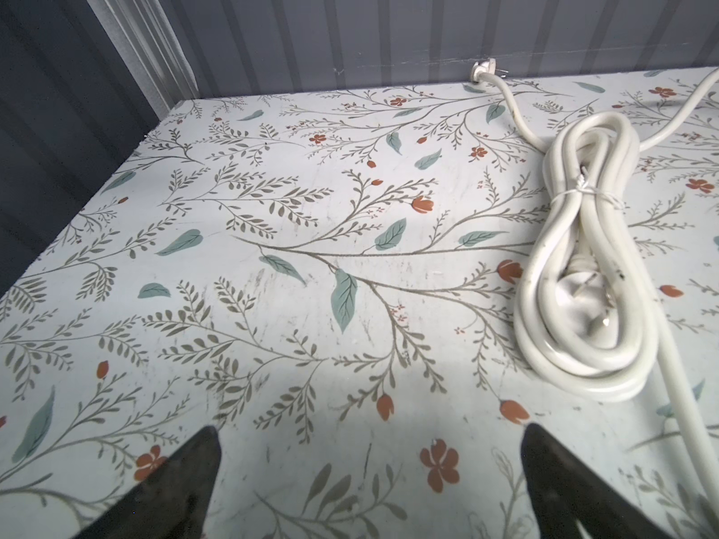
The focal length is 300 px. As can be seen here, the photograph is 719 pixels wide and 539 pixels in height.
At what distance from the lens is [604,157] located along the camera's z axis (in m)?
0.174

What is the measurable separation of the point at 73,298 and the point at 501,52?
17.50 inches

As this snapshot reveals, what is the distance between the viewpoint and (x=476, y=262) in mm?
181

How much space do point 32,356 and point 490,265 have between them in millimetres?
272

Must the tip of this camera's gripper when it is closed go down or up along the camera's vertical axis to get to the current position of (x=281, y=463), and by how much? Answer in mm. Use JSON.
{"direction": "down", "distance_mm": 28}

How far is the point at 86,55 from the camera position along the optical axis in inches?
12.11

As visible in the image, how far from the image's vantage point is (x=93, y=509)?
13.3cm

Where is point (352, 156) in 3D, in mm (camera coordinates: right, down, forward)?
(-5, -91, 261)

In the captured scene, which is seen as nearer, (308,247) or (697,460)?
(697,460)

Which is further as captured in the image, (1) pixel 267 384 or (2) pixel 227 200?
(2) pixel 227 200

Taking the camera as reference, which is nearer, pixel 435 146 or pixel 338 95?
pixel 435 146

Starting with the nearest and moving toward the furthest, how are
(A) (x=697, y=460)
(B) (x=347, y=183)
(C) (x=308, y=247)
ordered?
(A) (x=697, y=460), (C) (x=308, y=247), (B) (x=347, y=183)

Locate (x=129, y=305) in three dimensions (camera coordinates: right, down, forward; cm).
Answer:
(-14.4, 2.1, 19.5)

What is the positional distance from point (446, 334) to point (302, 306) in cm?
8.2

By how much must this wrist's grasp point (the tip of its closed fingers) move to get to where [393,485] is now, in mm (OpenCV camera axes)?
(12, 31, 29)

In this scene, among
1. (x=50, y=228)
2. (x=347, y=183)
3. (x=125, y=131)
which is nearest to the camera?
(x=347, y=183)

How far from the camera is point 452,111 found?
11.17 inches

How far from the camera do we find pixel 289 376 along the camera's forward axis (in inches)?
6.12

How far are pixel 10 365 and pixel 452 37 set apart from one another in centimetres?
44.6

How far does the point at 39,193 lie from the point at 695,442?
44.8 centimetres

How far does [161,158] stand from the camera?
296 mm

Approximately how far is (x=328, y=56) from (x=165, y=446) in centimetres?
38.5

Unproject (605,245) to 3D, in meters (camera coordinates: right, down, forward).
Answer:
(0.115, -0.011, 0.137)

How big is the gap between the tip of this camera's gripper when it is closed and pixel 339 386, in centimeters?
5.6

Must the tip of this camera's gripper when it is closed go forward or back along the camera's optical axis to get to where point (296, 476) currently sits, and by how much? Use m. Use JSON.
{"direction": "forward", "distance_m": 0.035}

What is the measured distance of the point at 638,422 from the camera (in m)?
0.123

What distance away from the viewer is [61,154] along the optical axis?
0.285 meters
